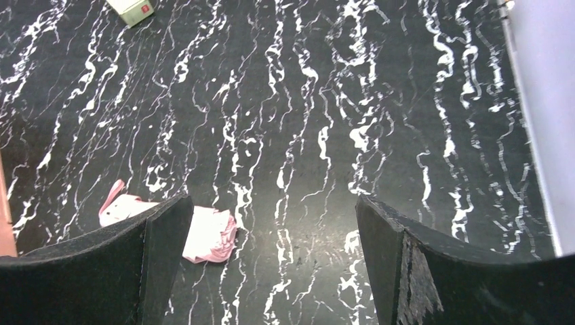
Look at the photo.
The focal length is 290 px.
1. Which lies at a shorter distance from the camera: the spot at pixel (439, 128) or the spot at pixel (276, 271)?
spot at pixel (276, 271)
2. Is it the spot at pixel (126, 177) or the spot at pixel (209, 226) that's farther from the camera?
spot at pixel (126, 177)
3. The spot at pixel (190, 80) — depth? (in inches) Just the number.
19.3
